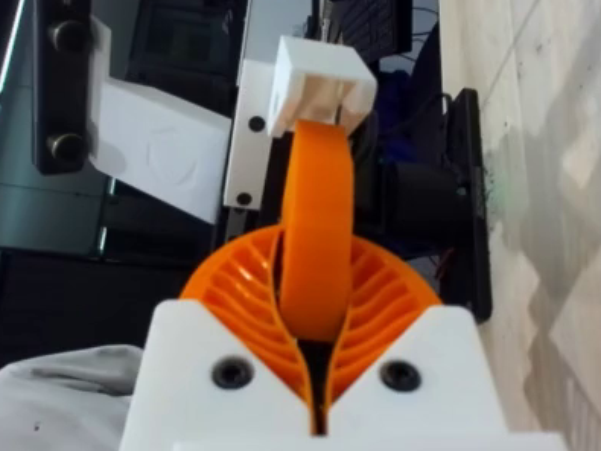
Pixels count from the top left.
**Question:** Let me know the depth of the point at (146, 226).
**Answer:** 3.32 m

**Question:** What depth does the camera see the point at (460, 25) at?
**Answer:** 0.52 m

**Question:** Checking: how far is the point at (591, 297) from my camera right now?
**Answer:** 0.29 m

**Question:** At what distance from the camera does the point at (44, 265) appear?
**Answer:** 1.70 m

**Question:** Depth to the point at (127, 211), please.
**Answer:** 3.32 m

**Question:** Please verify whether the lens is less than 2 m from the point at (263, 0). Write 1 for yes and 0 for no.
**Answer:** 0

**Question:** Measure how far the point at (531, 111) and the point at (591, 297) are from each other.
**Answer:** 0.14 m

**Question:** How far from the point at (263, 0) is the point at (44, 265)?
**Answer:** 1.59 m

